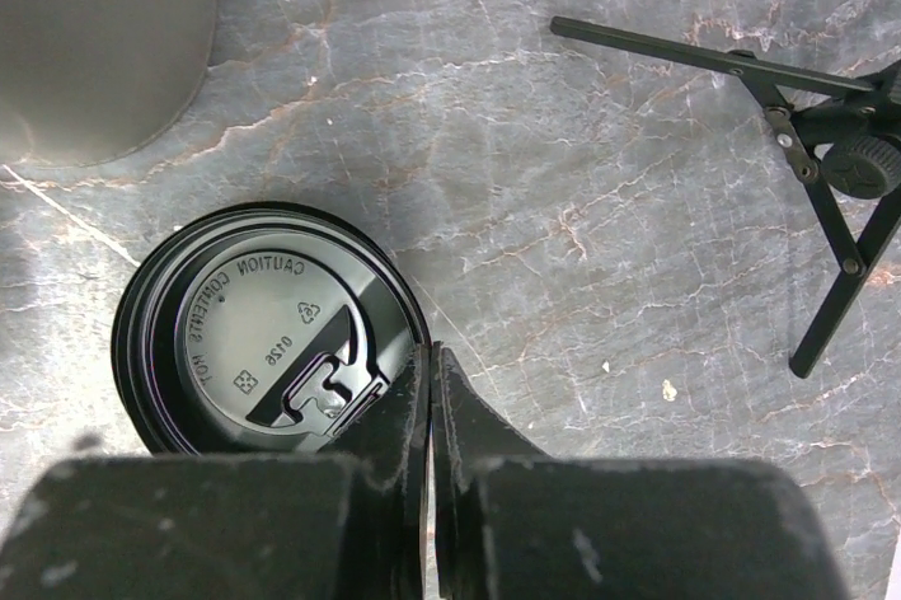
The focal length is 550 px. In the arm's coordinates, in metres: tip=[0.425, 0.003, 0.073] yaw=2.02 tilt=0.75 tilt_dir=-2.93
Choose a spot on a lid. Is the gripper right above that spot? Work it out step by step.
Lid: pixel (270, 323)
Spot straight below the gripper: (415, 338)
Offset right in the image ≈ -0.044 m
Offset up in the image ≈ 0.005 m
Image right, in the arm's axes = (cos(yaw), sin(yaw)) = (cos(2.02), sin(2.02)) = (-0.434, 0.901)
Image up, in the arm's axes = (-sin(yaw), cos(yaw)) = (-0.901, -0.434)
Move = offset right · image right + offset up · image up = -0.044 · (-0.434, 0.901) + 0.005 · (-0.901, -0.434) = (0.015, -0.042) m
New position = tip + move = (0.425, 0.003) + (0.015, -0.042) = (0.440, -0.039) m
Length of the move = √(0.015² + (-0.042)²) = 0.045 m
Lined up (within 0.02 m)? 0.045 ≥ 0.02, so no
